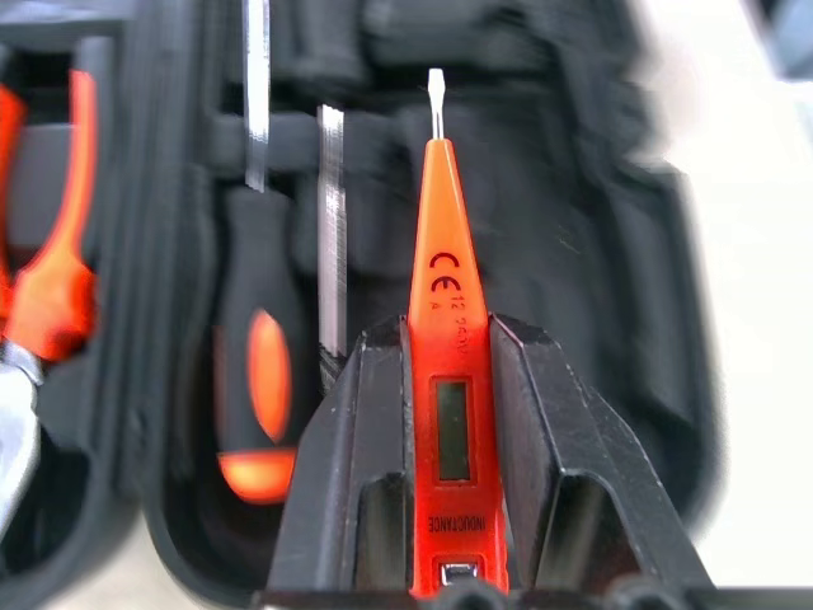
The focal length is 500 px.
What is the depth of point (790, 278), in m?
0.160
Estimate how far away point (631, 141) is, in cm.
14.2
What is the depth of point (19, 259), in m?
0.144
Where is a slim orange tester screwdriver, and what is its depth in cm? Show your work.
Location: (443, 306)
Edge pixels: (452, 142), (460, 564)
Span in the image = sqrt((460 - 452)^2 + (564 - 142)^2) = 422 px
Physical span ≈ 7.9 cm
Depth = focal length * physical span / span in the image = 500 * 7.9 / 422 = 9.4 cm
